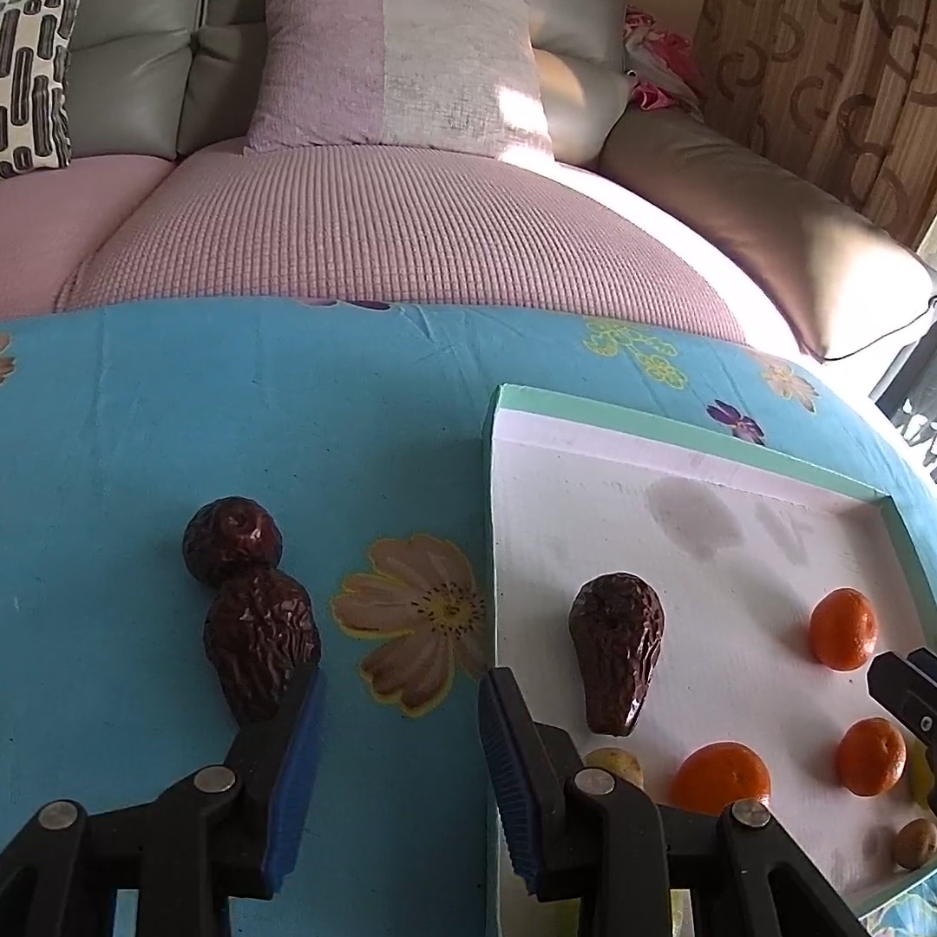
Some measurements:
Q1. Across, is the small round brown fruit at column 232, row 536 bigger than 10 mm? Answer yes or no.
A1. yes

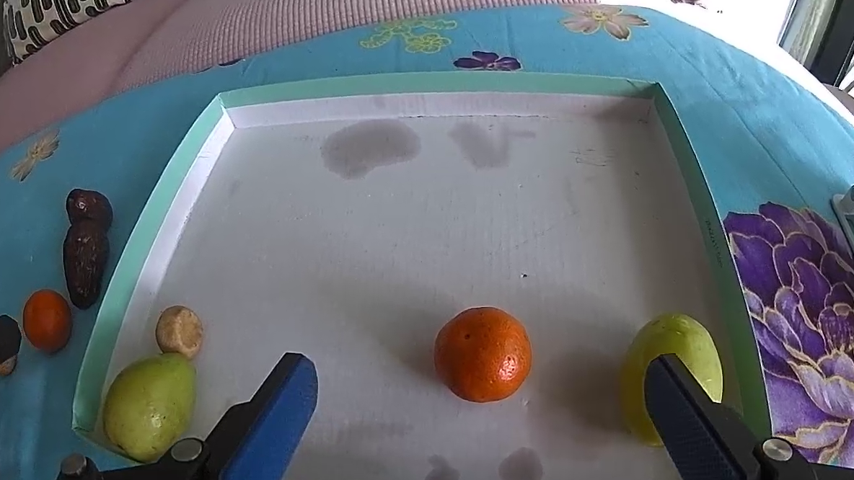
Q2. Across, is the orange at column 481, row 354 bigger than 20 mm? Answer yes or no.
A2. yes

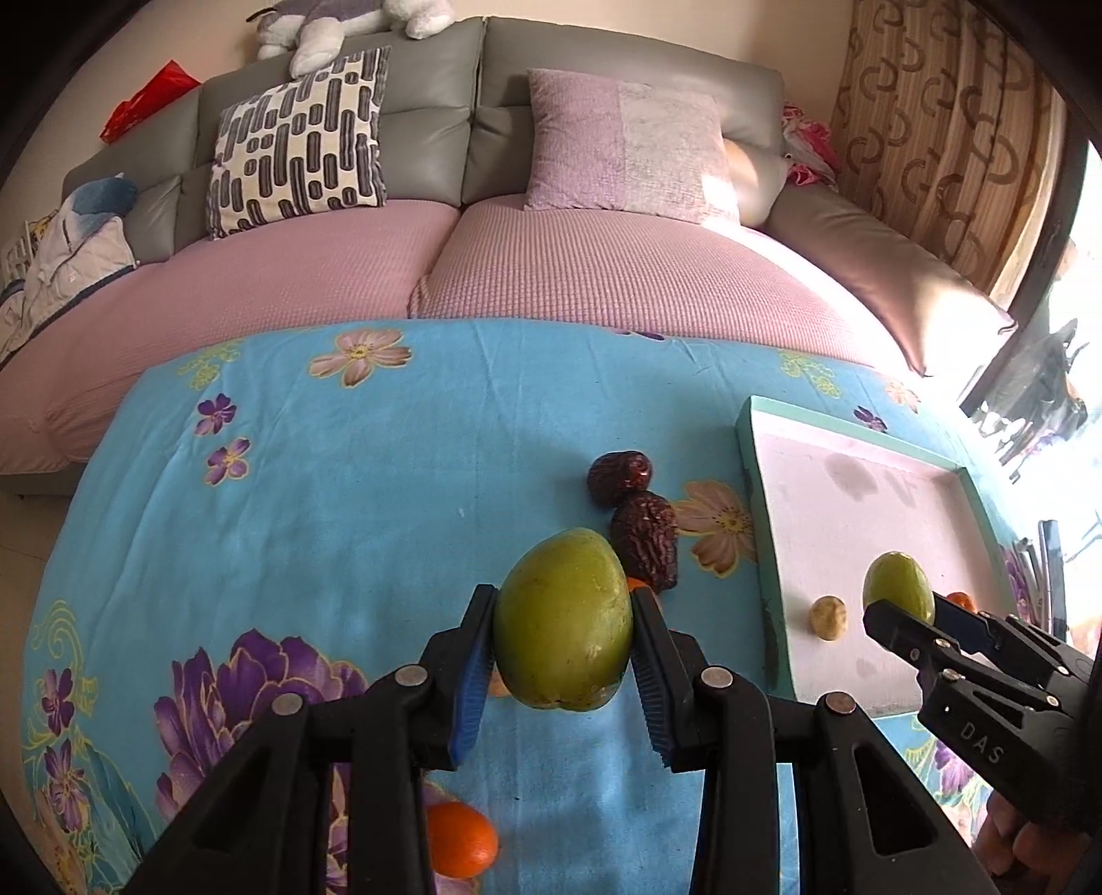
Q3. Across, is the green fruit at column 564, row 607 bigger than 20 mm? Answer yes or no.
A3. yes

